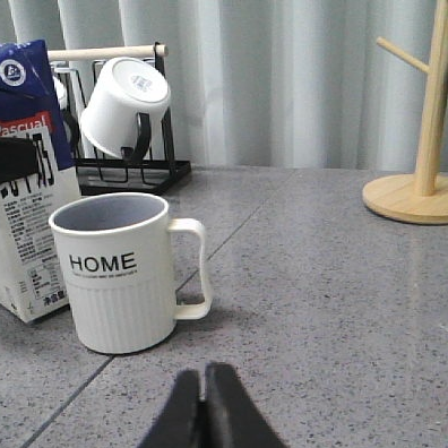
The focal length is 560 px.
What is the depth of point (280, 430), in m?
0.319
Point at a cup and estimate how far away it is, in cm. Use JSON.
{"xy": [110, 237], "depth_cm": 35.5}
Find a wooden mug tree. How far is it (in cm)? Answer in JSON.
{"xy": [422, 197], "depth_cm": 60.3}
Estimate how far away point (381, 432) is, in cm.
31.3
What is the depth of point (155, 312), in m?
0.392
